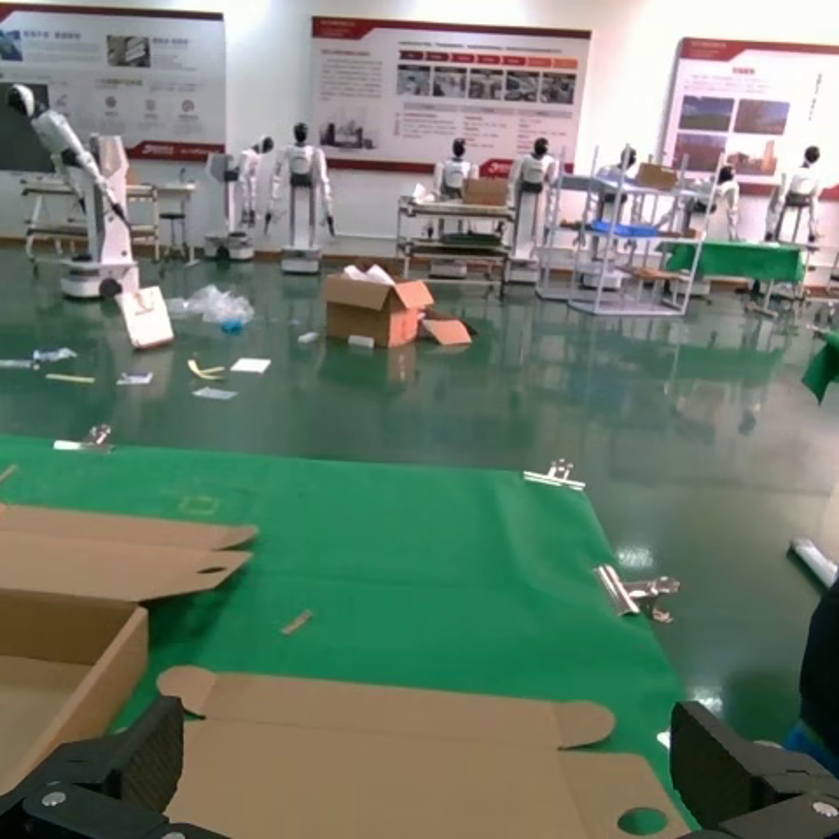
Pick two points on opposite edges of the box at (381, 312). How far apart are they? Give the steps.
Actual size ~ 61.1 cm
Endpoints: (327, 308), (418, 315)
Size in pixels = sqrt((418 - 327)**2 + (315 - 308)**2) = 91 px
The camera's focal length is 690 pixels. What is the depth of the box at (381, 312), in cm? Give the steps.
Depth = focal length * actual size / size in pixels = 690 * 61.1 / 91 = 463.3 cm
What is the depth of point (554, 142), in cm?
665.3
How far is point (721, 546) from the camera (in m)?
2.327
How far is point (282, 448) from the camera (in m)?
2.907
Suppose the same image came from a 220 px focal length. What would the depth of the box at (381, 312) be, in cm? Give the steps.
Depth = focal length * actual size / size in pixels = 220 * 61.1 / 91 = 147.7 cm
